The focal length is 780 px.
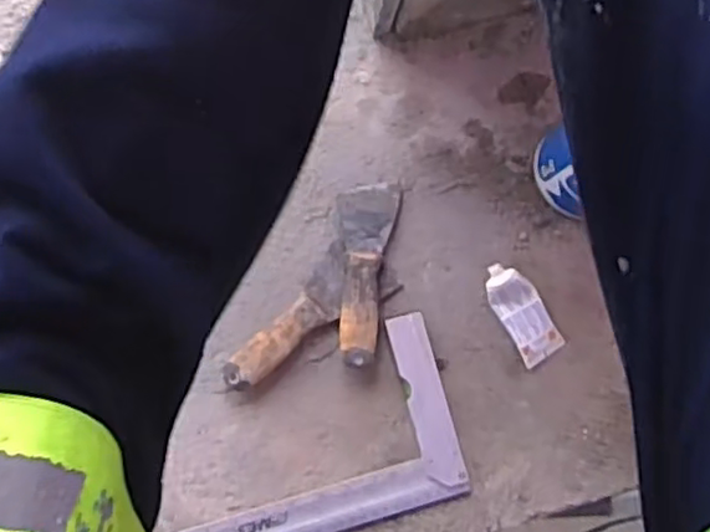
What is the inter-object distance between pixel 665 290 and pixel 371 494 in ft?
1.576

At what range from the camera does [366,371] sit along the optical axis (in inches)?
28.01

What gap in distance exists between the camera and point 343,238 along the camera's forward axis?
0.718 m

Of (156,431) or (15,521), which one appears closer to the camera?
(15,521)

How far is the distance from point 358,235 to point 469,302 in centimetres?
12.4

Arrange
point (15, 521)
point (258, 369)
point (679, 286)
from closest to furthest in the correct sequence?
1. point (15, 521)
2. point (679, 286)
3. point (258, 369)

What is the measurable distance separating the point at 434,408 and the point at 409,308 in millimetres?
93

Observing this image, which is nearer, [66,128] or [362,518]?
[66,128]

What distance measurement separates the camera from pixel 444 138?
2.450ft

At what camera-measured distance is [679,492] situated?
0.271 m

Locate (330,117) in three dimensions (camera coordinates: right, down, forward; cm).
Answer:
(-2.3, -14.0, 73.9)

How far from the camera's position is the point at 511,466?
0.714 meters

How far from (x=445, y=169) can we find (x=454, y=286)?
11.2cm

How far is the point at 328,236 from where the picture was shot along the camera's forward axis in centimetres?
73.0

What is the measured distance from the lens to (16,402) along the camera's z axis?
212 millimetres

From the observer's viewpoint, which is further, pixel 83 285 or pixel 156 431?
pixel 156 431

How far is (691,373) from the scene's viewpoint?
26.3cm

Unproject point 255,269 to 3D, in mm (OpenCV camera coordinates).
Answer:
(-91, 3, 714)

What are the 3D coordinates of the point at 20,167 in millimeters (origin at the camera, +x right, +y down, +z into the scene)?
(-88, -26, 207)

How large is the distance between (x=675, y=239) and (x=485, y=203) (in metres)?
0.486

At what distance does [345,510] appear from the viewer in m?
0.693

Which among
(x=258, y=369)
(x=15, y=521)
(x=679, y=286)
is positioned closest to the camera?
(x=15, y=521)

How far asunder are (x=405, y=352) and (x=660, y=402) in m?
0.433
